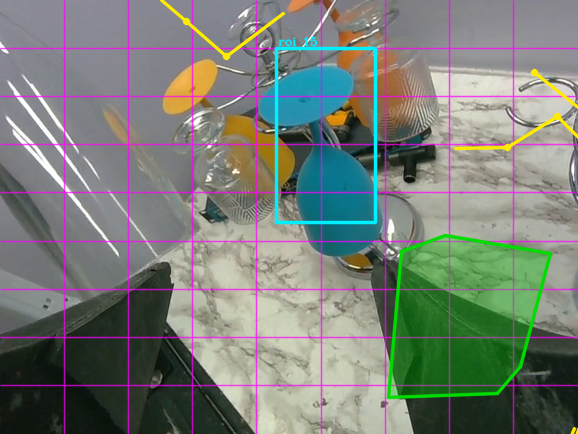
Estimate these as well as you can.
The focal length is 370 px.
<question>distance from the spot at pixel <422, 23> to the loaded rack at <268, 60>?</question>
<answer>I'd say 0.485 metres.</answer>
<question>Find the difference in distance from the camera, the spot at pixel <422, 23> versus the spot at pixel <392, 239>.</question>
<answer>The spot at pixel <422, 23> is farther by 0.140 metres.</answer>
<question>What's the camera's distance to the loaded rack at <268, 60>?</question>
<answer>I'd say 0.364 metres.</answer>
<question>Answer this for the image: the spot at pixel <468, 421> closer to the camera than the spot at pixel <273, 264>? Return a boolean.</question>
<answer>True</answer>
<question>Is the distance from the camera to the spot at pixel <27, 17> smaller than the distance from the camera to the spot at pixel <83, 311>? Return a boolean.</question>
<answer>False</answer>
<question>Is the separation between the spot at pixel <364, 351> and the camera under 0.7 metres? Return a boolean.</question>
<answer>True</answer>
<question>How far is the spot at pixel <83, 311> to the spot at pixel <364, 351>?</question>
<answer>I'd say 0.456 metres.</answer>
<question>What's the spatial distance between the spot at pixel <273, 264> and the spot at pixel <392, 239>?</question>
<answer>roughly 0.216 metres</answer>
